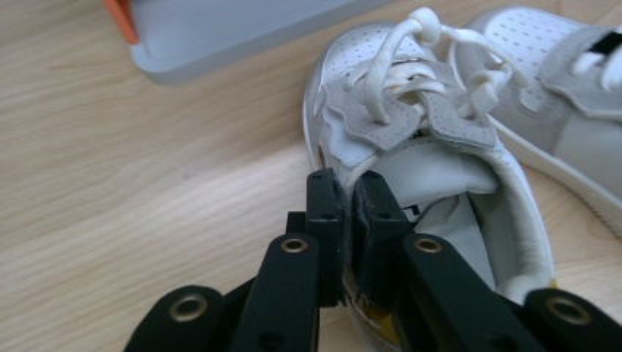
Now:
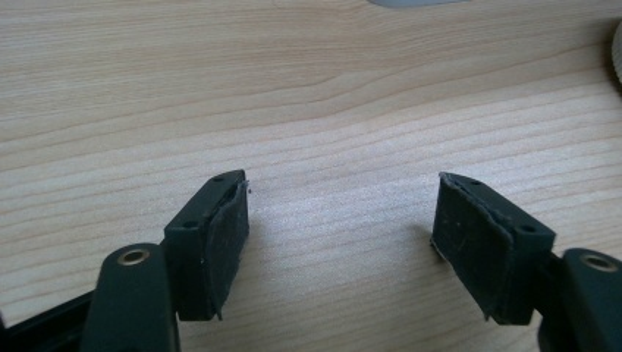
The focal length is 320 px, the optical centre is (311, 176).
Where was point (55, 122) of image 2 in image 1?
out of view
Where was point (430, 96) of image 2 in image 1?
[188, 173]
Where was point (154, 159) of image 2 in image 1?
out of view
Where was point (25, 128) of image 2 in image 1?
out of view
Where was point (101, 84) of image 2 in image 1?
out of view
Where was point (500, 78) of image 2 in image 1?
[245, 144]
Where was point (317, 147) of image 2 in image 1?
[102, 238]
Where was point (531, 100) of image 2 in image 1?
[264, 161]
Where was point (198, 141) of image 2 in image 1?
[19, 249]
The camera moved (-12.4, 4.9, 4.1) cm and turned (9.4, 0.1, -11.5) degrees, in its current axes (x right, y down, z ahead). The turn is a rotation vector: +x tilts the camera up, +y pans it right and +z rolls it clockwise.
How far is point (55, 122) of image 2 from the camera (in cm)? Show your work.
In image 1: out of view, so can't triangulate
Estimated depth ≈ 13.0 cm
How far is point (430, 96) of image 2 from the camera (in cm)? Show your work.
In image 1: (188, 173)
Lens distortion: small
Without the rotation = (188, 173) rotated by (-9.4, -0.1, 11.5) degrees = (184, 201)
Parallax in x = 184 - 430 = -246 px
Pixels from centre = 184 - 311 = -127 px
Depth = (focal length × move right - pixels from centre × move ahead) / parallax = (320 × (-12.4) - (-127) × 4.1) / (-246) = (-3968 - (-520.7)) / (-246) = -3447.3 / (-246) = 14.0 cm
